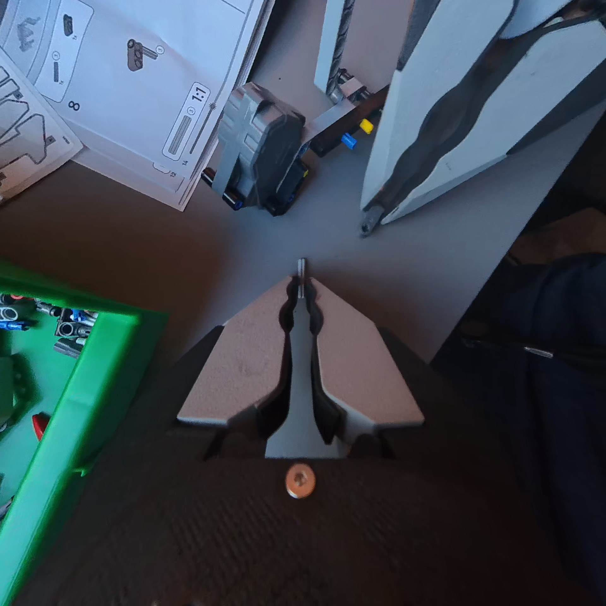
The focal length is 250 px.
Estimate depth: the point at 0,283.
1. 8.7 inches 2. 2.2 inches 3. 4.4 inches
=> 2
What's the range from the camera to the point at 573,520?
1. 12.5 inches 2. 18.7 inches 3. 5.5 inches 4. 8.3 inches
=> 3
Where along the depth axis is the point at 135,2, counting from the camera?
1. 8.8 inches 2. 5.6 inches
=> 2
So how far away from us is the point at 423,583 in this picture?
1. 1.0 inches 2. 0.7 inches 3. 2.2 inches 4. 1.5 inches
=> 4
